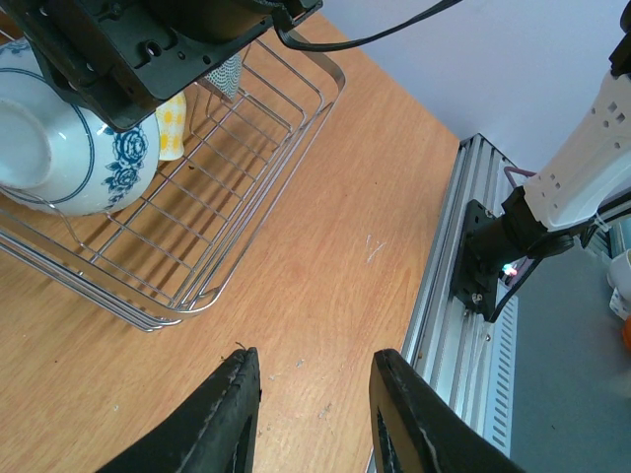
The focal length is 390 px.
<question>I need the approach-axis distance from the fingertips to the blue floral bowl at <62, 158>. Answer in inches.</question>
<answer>5.3 in</answer>
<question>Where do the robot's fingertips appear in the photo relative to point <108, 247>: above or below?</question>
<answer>below</answer>
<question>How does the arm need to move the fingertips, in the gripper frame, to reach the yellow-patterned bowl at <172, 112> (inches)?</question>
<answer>left 4.1 in / up 1.2 in / forward 8.2 in</answer>
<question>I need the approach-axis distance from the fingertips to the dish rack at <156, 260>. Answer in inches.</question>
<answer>8.1 in</answer>
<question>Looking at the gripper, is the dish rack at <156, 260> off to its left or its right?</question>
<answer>left</answer>
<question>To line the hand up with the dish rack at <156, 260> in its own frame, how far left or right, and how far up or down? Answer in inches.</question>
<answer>left 5.3 in / down 3.5 in</answer>
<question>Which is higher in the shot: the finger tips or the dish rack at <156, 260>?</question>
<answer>the dish rack at <156, 260></answer>
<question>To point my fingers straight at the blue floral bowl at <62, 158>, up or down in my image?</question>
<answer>up</answer>
